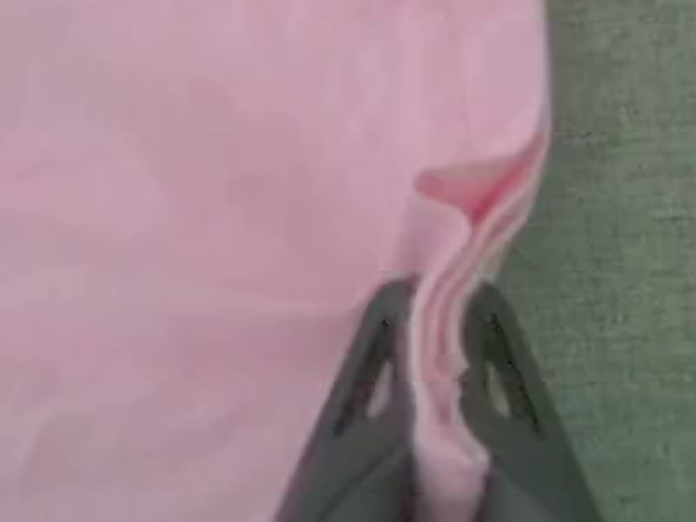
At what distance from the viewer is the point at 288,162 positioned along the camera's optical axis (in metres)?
0.127

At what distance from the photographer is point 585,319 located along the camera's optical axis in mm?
113

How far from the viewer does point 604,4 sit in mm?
113

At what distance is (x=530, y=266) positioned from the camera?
0.115 m

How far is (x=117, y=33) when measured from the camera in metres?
0.141

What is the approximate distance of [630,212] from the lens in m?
0.111

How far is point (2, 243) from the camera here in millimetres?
144

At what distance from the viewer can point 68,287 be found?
0.455 ft

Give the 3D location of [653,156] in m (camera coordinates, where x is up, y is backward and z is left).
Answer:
(0.014, -0.111, -0.041)

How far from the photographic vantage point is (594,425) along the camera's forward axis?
0.367ft
